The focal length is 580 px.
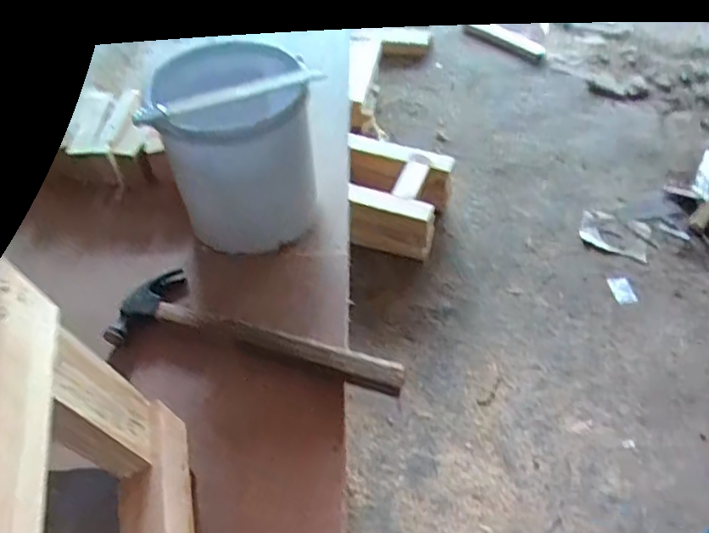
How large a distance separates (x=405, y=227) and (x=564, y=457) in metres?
0.684

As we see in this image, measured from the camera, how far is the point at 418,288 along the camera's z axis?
1598mm

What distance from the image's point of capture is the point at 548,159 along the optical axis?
6.464ft

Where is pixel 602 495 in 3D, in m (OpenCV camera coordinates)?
(0.534, 0.492, 1.250)

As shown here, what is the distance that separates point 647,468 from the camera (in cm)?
128.7

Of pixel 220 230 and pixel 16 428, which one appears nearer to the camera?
pixel 16 428

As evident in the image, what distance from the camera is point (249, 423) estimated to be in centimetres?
58.5

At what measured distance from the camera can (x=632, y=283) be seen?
5.294 feet

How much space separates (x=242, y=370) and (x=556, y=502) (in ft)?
3.079

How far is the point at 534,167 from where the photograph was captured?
1.893 meters

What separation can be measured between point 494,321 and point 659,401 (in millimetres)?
429

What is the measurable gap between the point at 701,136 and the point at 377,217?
1.558 meters

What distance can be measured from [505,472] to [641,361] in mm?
469

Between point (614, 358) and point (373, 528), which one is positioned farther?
point (614, 358)

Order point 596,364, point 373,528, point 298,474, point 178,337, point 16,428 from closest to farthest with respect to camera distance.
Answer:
point 16,428
point 298,474
point 178,337
point 373,528
point 596,364

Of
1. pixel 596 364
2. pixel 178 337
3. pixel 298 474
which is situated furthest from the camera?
pixel 596 364

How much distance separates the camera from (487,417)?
1380 millimetres

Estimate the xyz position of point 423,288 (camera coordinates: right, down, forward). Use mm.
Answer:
(190, 62, 1596)

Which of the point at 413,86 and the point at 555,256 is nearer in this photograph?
the point at 555,256

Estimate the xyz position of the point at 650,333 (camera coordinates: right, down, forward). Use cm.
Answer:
(77.8, 17.7, 152.3)

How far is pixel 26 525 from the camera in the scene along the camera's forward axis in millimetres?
284

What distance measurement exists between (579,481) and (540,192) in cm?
92.0

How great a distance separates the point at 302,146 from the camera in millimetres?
686
